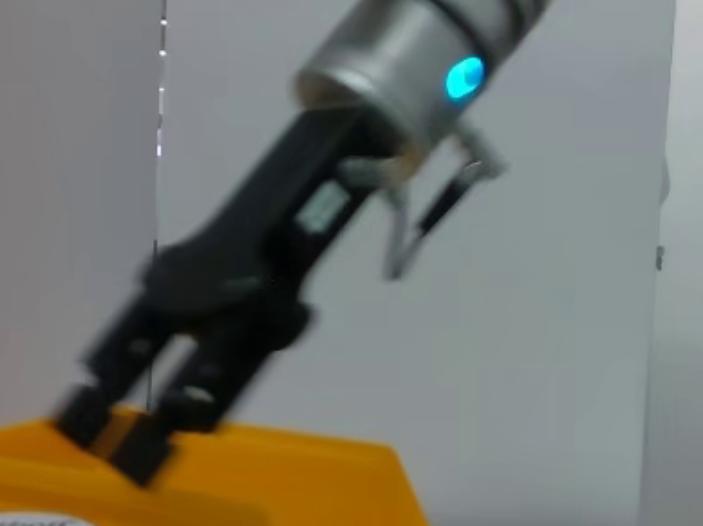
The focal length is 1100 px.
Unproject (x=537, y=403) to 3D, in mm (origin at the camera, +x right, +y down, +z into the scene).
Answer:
(144, 110, 854)

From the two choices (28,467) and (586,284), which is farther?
(586,284)

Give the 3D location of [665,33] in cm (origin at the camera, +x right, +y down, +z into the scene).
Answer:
(22.8, -16.7, 81.8)

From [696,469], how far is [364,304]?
83.96 inches

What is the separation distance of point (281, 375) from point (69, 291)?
196 mm

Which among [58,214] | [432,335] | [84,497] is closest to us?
[84,497]

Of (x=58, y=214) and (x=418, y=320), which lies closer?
(x=58, y=214)

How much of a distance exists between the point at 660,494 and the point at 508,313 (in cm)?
212.8

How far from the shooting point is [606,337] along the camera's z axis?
84.1 cm

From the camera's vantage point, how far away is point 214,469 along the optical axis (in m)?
0.588

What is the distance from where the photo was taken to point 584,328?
0.845m

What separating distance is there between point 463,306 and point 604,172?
0.147m

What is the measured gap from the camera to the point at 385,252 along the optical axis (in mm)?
878

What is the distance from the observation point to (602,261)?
33.04 inches

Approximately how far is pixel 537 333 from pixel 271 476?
0.340 m

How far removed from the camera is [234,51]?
89.6cm

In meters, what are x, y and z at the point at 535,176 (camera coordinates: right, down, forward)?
(0.141, -0.066, 0.847)

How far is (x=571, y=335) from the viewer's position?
0.847 meters

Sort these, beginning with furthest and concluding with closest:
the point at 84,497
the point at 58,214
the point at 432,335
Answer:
the point at 432,335
the point at 58,214
the point at 84,497

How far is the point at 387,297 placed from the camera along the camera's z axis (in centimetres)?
87.9

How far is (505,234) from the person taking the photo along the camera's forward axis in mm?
855

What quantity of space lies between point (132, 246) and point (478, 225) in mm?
273
